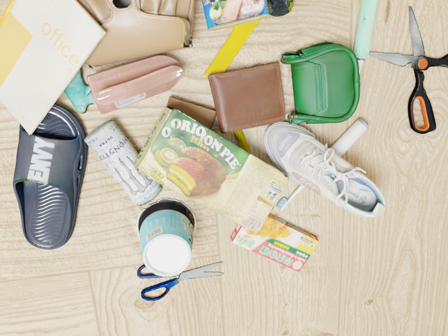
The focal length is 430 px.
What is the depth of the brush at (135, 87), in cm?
67.1
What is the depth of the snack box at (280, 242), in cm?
82.7
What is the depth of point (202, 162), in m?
0.682
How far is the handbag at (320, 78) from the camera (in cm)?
71.9
